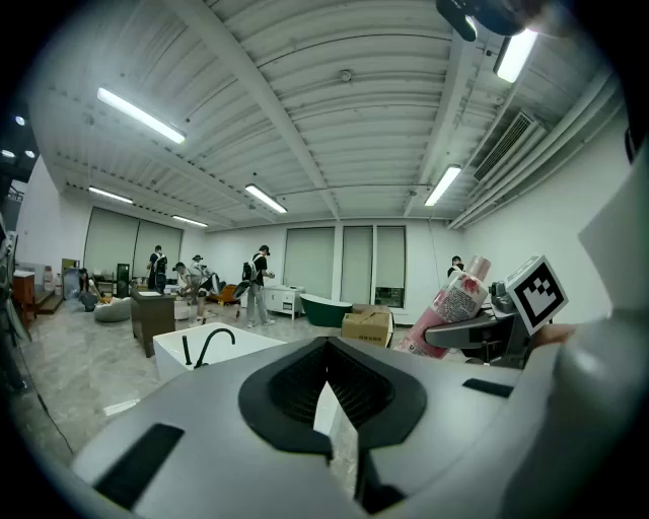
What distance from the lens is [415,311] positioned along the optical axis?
11.188 feet

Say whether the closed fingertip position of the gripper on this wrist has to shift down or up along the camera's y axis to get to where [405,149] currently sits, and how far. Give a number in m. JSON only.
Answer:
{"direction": "up", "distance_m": 1.599}

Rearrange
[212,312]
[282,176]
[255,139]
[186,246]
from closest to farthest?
[255,139] < [282,176] < [212,312] < [186,246]

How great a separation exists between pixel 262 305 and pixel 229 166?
9.135 feet

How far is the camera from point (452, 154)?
1531 millimetres

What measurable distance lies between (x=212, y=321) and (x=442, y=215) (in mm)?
5929

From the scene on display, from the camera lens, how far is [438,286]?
329.0 cm

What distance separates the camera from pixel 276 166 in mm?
2299

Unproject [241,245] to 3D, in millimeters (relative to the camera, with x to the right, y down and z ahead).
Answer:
(-2883, -503, 4966)

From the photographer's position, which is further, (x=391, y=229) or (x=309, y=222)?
(x=309, y=222)

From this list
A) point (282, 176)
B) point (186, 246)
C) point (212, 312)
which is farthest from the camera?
point (186, 246)

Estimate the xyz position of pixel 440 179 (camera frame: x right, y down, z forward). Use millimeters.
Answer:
(1661, -1154, 1745)

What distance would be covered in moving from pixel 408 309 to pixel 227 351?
3.786 m

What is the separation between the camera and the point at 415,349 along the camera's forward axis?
189 mm

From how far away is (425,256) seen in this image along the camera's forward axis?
346.4 cm

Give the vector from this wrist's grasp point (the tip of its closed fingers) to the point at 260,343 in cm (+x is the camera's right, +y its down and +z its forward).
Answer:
(-62.4, 74.1, 119.1)

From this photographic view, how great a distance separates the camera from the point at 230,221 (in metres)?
4.839

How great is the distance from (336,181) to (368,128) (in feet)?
4.265

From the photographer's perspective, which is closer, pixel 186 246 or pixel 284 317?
pixel 284 317

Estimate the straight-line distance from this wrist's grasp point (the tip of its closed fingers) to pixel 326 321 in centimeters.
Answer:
355.3

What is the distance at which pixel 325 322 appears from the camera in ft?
11.137

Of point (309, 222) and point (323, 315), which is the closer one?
point (323, 315)

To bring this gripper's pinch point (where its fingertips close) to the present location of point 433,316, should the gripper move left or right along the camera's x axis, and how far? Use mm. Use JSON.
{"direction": "right", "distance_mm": 147}

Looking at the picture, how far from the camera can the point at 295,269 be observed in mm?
4438

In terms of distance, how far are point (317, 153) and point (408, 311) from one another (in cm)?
389.4

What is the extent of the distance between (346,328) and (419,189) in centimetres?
296.0

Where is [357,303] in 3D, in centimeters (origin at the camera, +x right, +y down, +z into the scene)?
(85.8, 113.9, 388.7)
